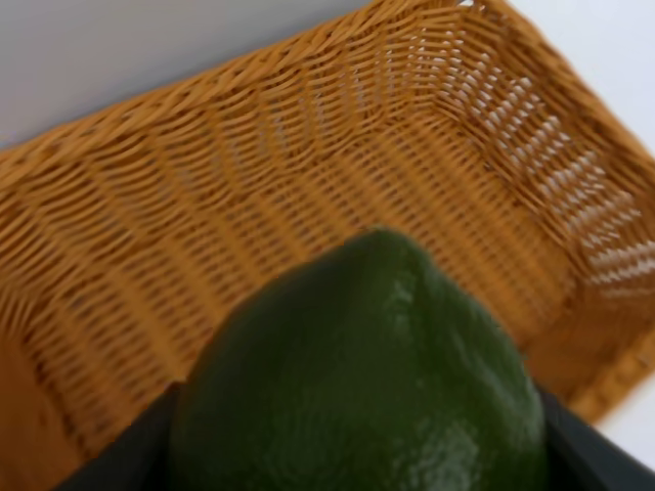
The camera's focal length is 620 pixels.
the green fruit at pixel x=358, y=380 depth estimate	7.8 cm.
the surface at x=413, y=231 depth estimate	32.4 cm.
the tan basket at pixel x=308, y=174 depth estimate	32.3 cm.
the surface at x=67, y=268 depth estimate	27.6 cm.
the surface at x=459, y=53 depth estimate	33.5 cm.
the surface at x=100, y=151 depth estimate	25.9 cm.
